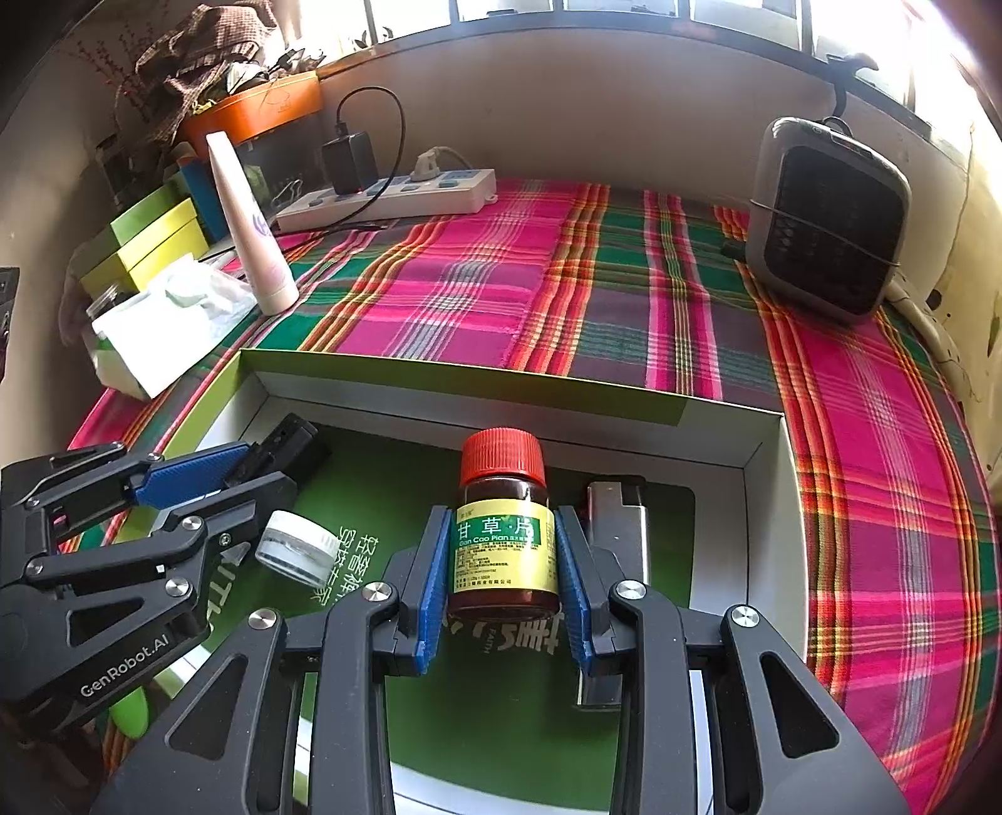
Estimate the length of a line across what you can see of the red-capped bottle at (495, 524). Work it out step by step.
Real span ≈ 2.8 cm
Edge pixels: (454, 524), (553, 524)
Apparent span = 553 − 454 = 99 px
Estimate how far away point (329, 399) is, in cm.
17.0
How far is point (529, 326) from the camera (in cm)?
20.2
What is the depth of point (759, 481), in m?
0.117
